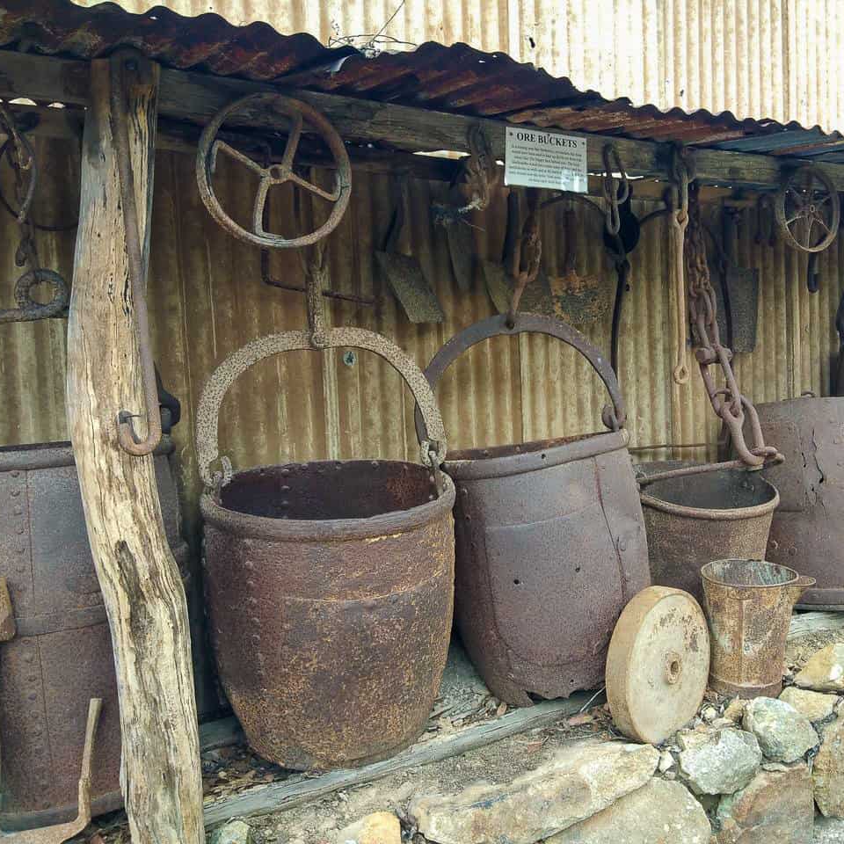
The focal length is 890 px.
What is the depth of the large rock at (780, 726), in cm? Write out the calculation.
Opposite edges: (756, 697), (801, 760)
Real span ≈ 28.8 cm
Span in pixels = √((801 - 756)² + (760 - 697)²) = 77 px
Depth = focal length · real span / span in pixels = 890 · 28.8 / 77 = 332.9 cm
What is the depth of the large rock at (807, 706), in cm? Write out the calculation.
Opposite edges: (779, 697), (836, 707)
Real span ≈ 23.1 cm
Span in pixels = √((836 - 779)² + (707 - 697)²) = 58 px
Depth = focal length · real span / span in pixels = 890 · 23.1 / 58 = 354.5 cm
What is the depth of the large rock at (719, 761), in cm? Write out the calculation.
Opposite edges: (676, 759), (762, 759)
Real span ≈ 30.3 cm
Span in pixels = 762 - 676 = 86 px
Depth = focal length · real span / span in pixels = 890 · 30.3 / 86 = 313.6 cm
